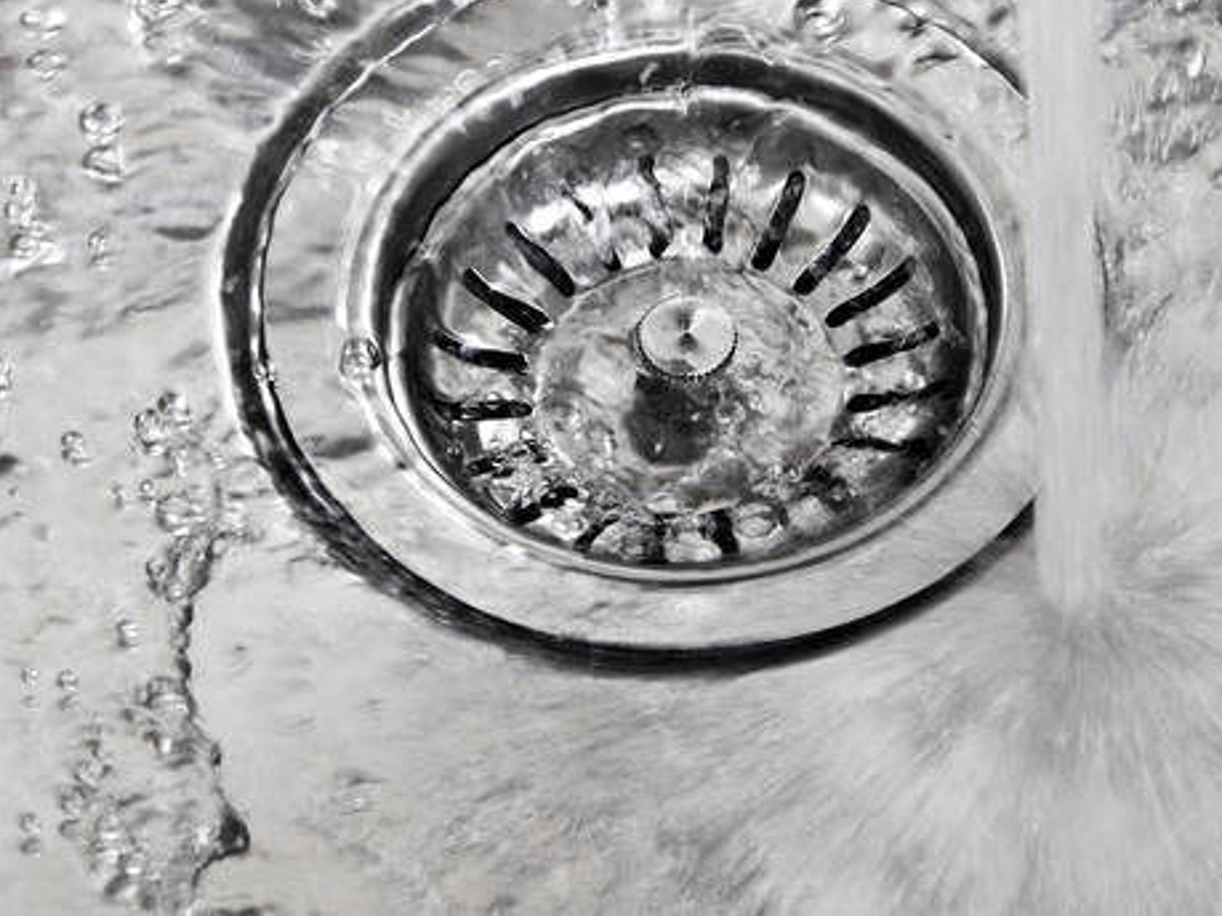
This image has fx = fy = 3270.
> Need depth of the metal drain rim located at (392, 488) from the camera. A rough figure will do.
45 cm.
